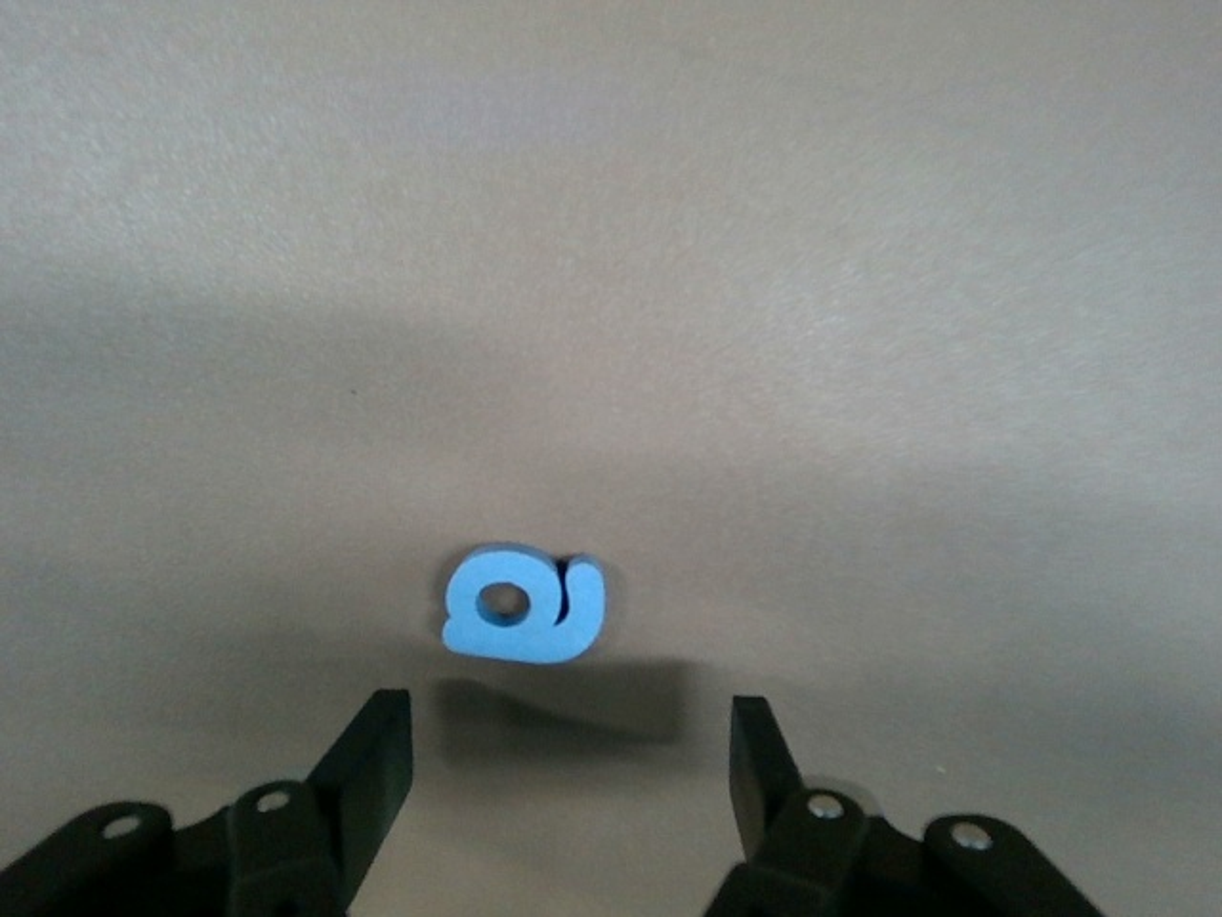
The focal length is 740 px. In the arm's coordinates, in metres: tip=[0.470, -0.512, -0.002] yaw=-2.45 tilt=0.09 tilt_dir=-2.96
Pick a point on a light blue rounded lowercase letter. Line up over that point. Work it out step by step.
Light blue rounded lowercase letter: pixel (558, 625)
Where the gripper would land: (570, 740)
Gap right in the image ≈ -0.001 m
Gap up in the image ≈ 0.030 m
Image right, in the arm's axes = (cos(yaw), sin(yaw)) = (cos(-2.45), sin(-2.45)) = (-0.770, -0.638)
Image up, in the arm's axes = (-sin(yaw), cos(yaw)) = (0.638, -0.770)
Move = gap right × image right + gap up × image up = -0.001 × (-0.770, -0.638) + 0.030 × (0.638, -0.770) = (0.020, -0.022) m
New position = tip + move = (0.470, -0.512) + (0.020, -0.022) = (0.490, -0.534) m
Distance to move = √(0.020² + (-0.022)²) = 0.030 m
Lined up before moving (within 0.02 m)? 0.030 ≥ 0.02, so no
